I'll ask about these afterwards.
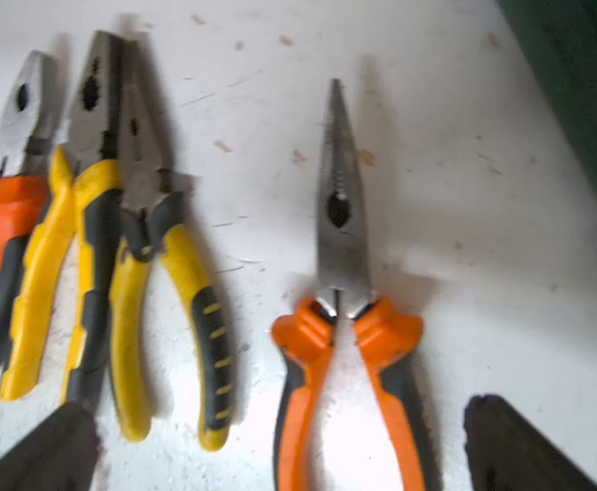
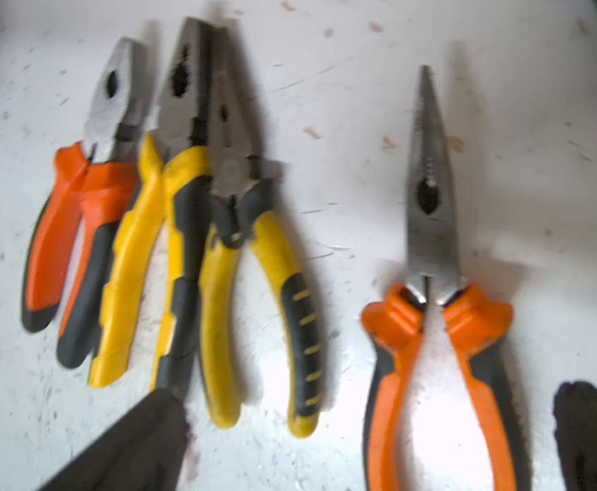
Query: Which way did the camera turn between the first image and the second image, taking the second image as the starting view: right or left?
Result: right
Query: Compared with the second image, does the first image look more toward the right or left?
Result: right
